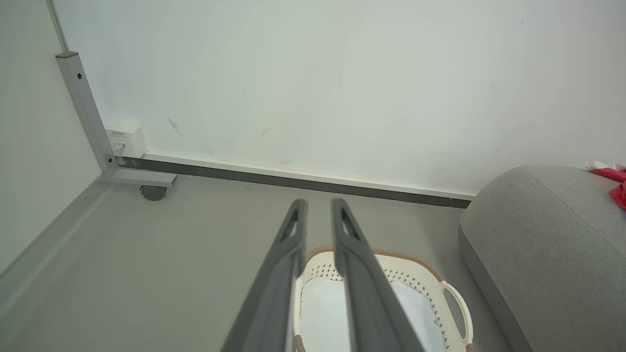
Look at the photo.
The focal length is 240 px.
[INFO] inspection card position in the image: Not in the image.
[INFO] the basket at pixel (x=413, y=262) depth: 50.2 centimetres.
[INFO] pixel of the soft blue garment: Not in view.
